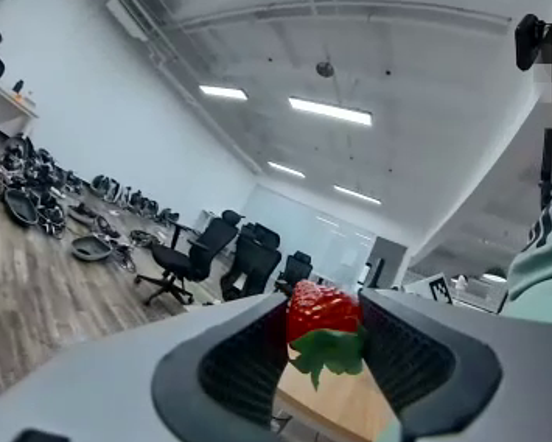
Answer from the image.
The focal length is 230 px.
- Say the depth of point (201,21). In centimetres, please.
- 279.0 cm
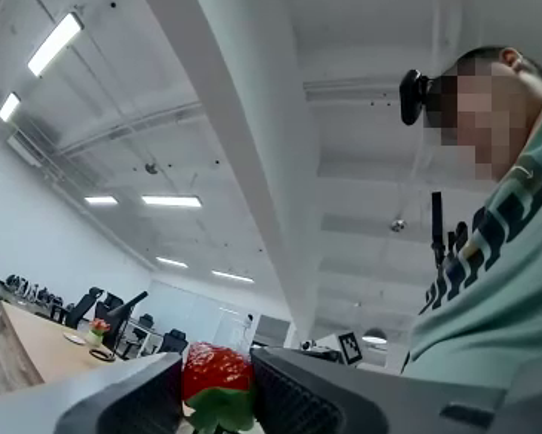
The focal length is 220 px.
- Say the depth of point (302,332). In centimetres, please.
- 540.5 cm
